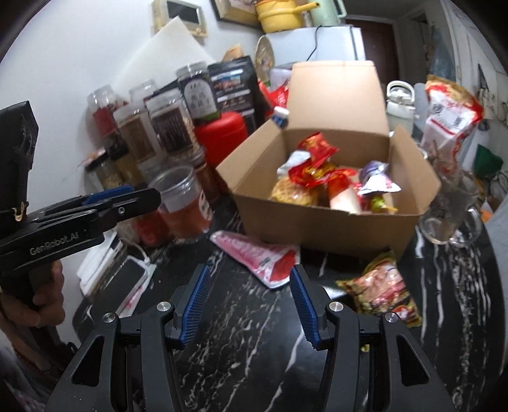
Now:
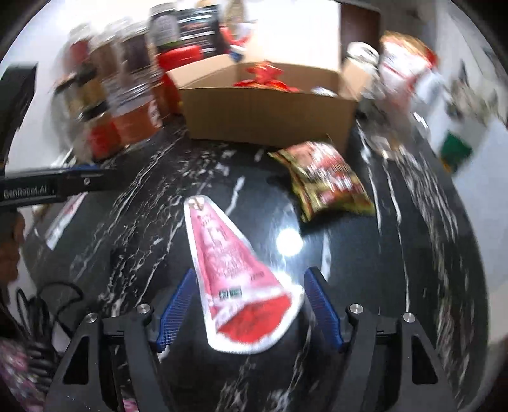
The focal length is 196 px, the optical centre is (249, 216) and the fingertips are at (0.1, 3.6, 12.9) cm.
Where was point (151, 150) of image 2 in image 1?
[206, 246]
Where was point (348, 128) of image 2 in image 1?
[409, 237]
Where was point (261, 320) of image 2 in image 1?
out of view
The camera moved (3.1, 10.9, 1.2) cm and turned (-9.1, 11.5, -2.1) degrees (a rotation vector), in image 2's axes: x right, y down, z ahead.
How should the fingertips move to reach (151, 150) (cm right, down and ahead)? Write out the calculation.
In image 1: (206, 246)
Lens distortion: too large to triangulate
Depth by eye ≈ 28.0 cm
Right of the camera ≈ -16.1 cm
Down from the camera ≈ -10.9 cm
From the fingertips = (right, down, depth) − fingertips = (-16.1, -10.9, 28.0) − (0.1, 3.6, 12.9) = (-16.2, -14.5, 15.1) cm
Between the fingers? no
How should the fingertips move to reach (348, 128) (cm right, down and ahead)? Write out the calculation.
In image 1: (409, 237)
Lens distortion: too large to triangulate
Depth by eye ≈ 19.9 cm
Right of the camera ≈ 11.9 cm
Down from the camera ≈ -10.7 cm
From the fingertips = (right, down, depth) − fingertips = (11.9, -10.7, 19.9) − (0.1, 3.6, 12.9) = (11.8, -14.3, 7.0) cm
Between the fingers? no
